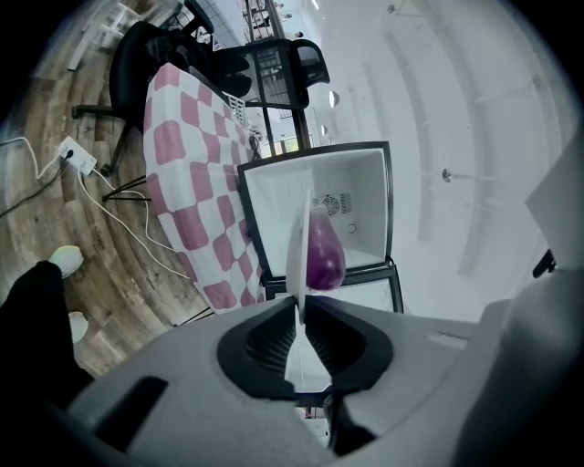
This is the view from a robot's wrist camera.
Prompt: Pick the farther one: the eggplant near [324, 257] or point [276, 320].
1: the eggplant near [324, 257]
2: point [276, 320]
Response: 1

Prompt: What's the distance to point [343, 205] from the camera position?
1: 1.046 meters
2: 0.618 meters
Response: 2

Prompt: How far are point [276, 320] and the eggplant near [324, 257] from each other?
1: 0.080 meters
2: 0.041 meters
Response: 1

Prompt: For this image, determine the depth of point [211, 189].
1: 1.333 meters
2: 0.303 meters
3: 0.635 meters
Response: 2

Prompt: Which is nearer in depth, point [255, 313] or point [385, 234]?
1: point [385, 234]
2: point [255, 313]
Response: 2

